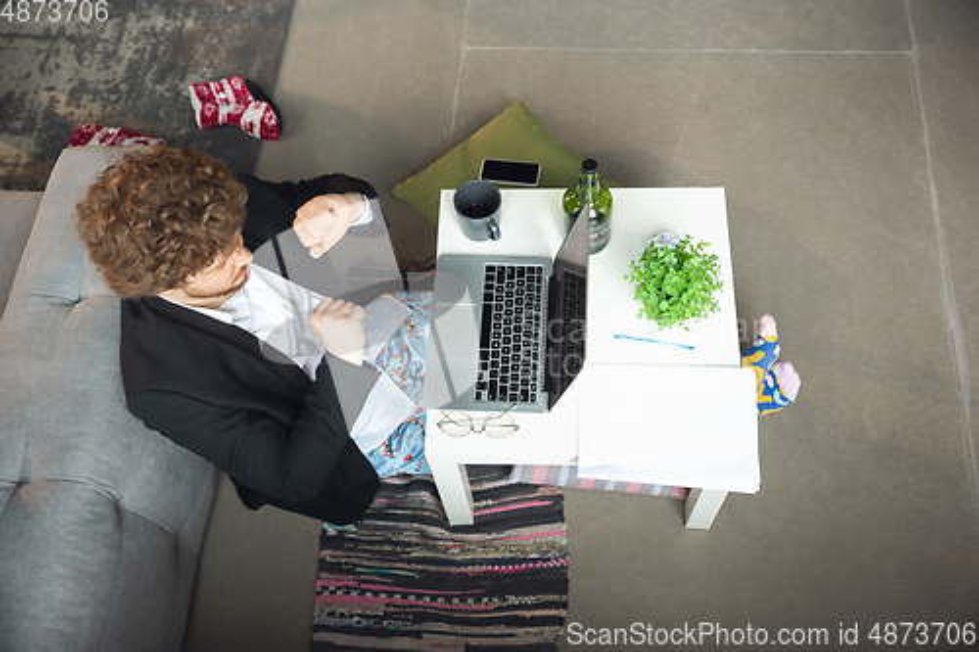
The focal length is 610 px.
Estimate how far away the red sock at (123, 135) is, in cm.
234.4
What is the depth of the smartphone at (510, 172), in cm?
183.1
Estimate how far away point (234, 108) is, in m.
2.41
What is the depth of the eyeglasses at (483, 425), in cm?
135.7
